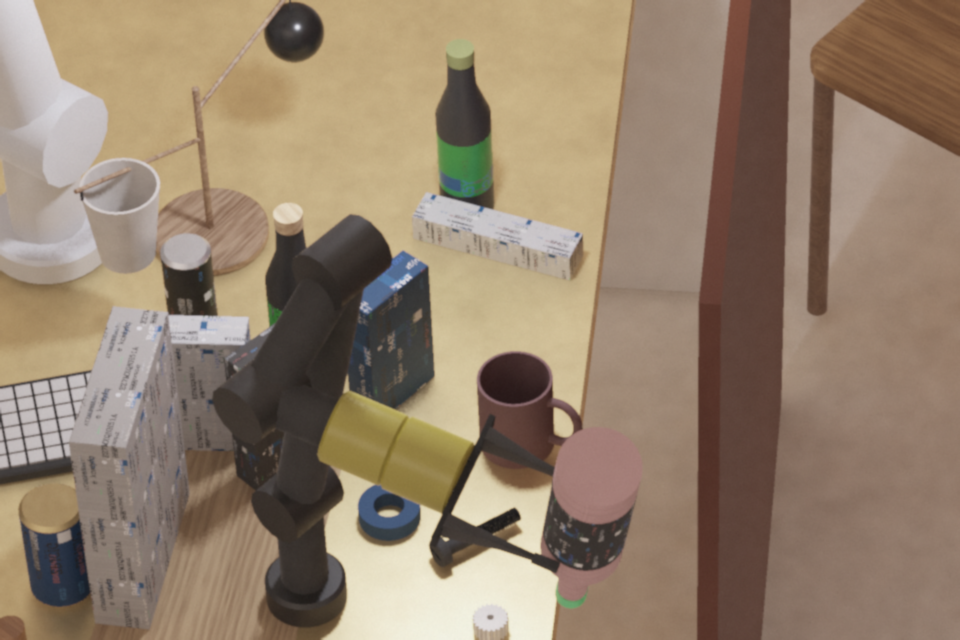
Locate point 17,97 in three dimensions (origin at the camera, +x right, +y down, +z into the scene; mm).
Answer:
(-481, -232, 4604)

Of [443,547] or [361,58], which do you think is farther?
[361,58]

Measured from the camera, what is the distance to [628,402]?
587.5 centimetres

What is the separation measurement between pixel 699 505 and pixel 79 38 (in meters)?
1.255

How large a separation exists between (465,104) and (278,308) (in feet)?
1.050

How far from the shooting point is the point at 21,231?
4.777 meters

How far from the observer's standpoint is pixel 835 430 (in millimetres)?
5828

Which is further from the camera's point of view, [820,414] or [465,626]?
[820,414]

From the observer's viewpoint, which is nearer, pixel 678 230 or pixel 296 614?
pixel 296 614

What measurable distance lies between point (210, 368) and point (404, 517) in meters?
0.250

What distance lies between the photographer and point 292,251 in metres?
4.538

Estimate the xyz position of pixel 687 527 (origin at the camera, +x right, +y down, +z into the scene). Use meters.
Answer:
(0.268, 0.268, 5.718)

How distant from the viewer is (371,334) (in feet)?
14.860

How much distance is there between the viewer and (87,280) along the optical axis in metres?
4.788

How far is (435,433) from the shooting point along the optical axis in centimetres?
401.7

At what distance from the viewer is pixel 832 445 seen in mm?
5809

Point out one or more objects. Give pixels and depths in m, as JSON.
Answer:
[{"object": "box", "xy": [498, 236], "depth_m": 4.764}]

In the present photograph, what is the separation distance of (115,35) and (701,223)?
1.128m
